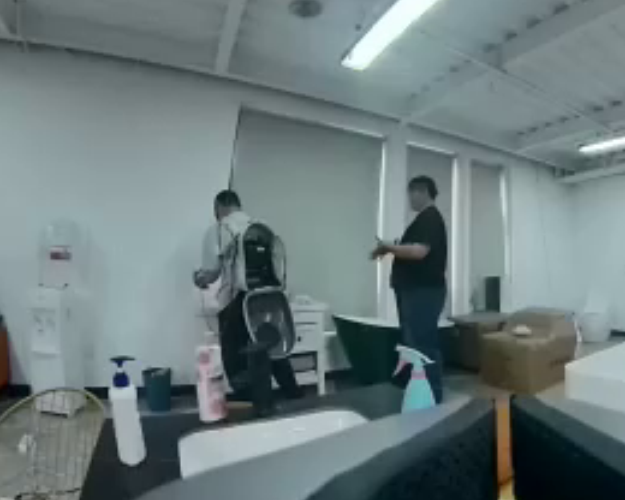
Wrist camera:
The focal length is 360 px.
- between pixel column 381, row 301 and pixel column 443, row 263 which is further from camera
- pixel column 381, row 301
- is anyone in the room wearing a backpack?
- Yes, the person on the left has one on.
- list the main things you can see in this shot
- Two people, a few bottles, a white basin, a water dispenser, a bathtub, a cardboard box, a small bin and ceiling lights.
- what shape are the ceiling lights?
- They're long, narrow rectangular strips.
- What's the distance to pixel column 493, row 111 from the camera position?
- about 3.52 metres
- does the camera sit more than 1 metre from the spray bottle at column 414, row 383
- no
- Determine the distance from pixel column 455, row 188 to the spray bottle at column 414, row 383.
- about 3.88 metres
